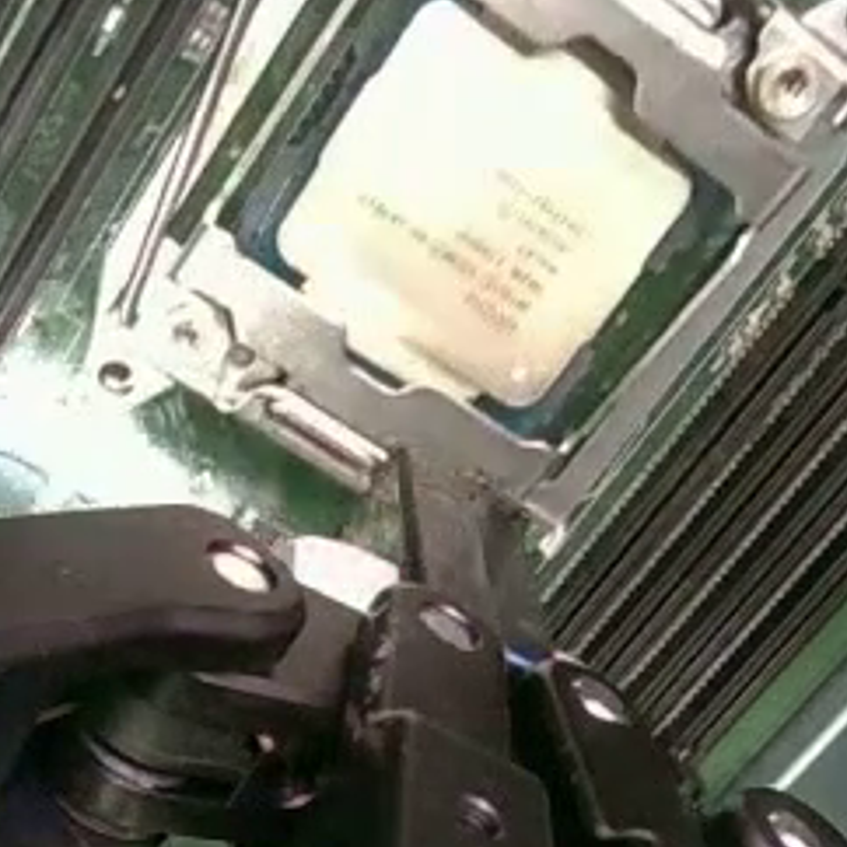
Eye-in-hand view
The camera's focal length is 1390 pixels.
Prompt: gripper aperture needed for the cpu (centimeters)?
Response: ~4.4 centimetres

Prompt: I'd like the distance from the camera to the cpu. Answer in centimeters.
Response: ~18.2 centimetres

